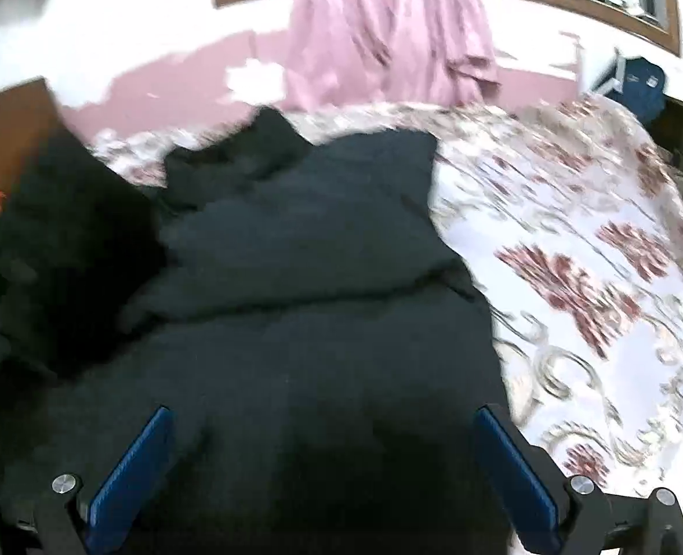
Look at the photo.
[request] Estimate the distance between the camera and pixel column 381, row 28. I need it in millimeters.
[reply] 891
[request] camera to pixel column 540, row 294 longer than camera to pixel column 514, row 370? (Y/N)
[reply] Y
[request] Find the distance between pixel column 177, row 349 and the camera. I need it in millimeters.
[reply] 178
[request] Camera distance of pixel column 335, row 166? I need it in millimeters.
[reply] 323
